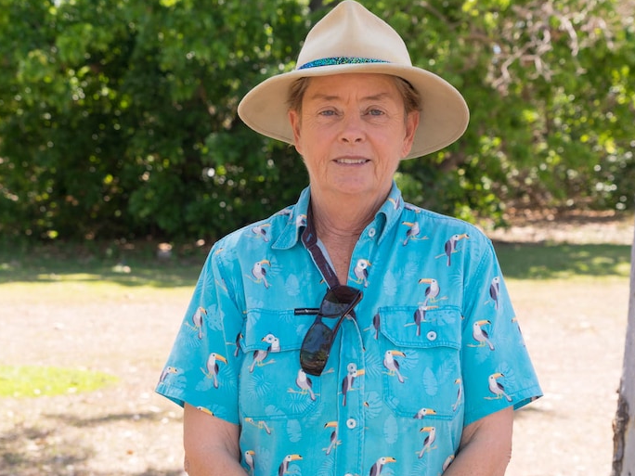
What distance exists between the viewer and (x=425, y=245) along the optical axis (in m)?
2.25

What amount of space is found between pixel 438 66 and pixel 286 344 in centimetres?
1168

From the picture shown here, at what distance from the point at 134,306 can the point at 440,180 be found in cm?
732

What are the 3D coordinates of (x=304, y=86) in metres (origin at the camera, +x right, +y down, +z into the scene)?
(-0.03, -0.41, 2.43)

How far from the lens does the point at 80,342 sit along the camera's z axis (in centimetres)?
820

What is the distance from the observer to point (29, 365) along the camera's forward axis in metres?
7.31

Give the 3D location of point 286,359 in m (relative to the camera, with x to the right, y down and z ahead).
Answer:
(-0.07, 0.29, 2.13)

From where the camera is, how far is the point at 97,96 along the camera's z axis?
16.8 metres

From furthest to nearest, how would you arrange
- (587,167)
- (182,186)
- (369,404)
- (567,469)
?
(587,167)
(182,186)
(567,469)
(369,404)

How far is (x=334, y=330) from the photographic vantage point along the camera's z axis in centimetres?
210

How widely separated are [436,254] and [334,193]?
31 cm

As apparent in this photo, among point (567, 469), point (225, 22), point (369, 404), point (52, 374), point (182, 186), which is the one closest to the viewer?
point (369, 404)

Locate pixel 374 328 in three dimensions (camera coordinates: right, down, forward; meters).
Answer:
(0.14, 0.22, 2.13)

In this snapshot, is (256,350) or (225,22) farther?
(225,22)

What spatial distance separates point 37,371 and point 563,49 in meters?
10.6

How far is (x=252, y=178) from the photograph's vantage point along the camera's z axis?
15.8m

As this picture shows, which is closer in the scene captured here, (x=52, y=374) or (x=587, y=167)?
(x=52, y=374)

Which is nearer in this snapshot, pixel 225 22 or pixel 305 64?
pixel 305 64

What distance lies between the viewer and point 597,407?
259 inches

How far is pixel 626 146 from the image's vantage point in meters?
23.5

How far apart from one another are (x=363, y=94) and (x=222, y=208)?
43.9 feet

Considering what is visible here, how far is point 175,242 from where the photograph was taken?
16.1m

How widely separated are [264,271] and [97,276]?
10811 mm
